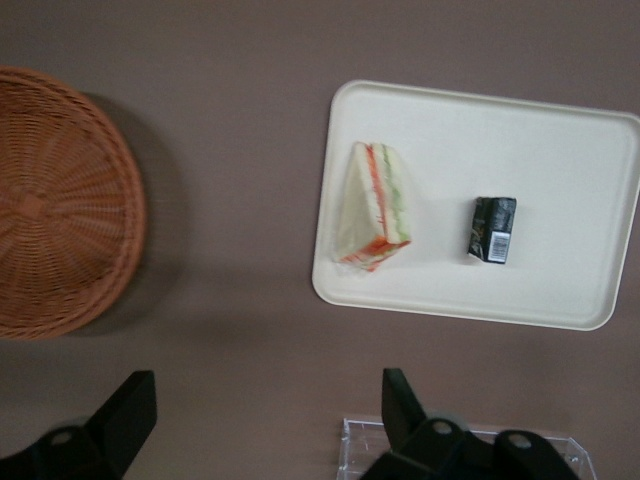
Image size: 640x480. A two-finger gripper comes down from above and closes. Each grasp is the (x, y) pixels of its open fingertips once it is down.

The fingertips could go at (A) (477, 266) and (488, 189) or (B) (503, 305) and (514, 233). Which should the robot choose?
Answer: A

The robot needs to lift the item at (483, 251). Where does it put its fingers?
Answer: [[464, 222], [515, 227]]

